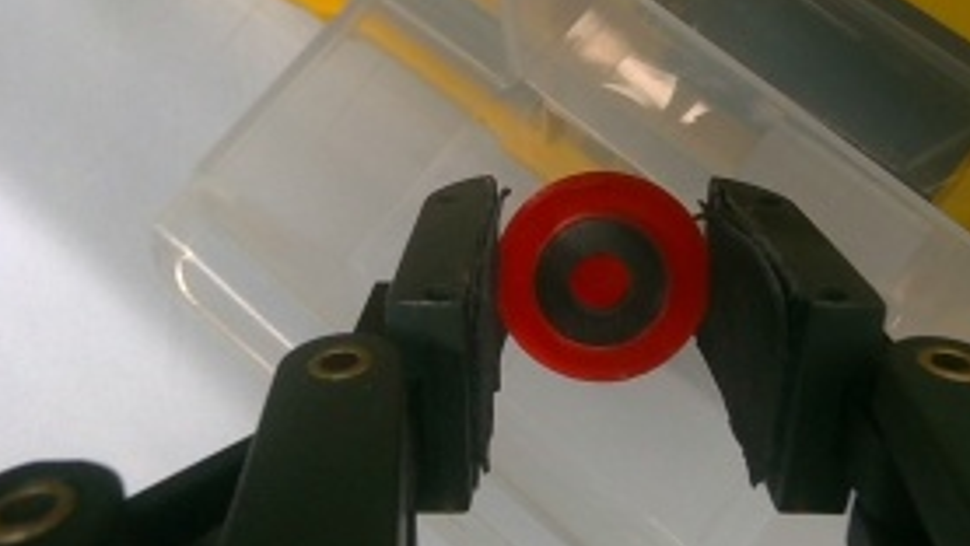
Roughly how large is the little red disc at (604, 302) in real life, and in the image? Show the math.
Actual size ≈ 2.4 cm
Edge pixels: (604, 173), (604, 379)
Size in pixels = 379 - 173 = 206 px
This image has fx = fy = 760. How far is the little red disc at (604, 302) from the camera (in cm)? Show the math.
Depth = focal length × actual size / size in pixels = 760 × 2.4 / 206 = 8.9 cm
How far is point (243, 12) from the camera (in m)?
0.329
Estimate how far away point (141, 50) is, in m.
0.326
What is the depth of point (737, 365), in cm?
8.7
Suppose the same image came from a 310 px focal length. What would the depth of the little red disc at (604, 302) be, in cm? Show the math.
Depth = focal length × actual size / size in pixels = 310 × 2.4 / 206 = 3.6 cm
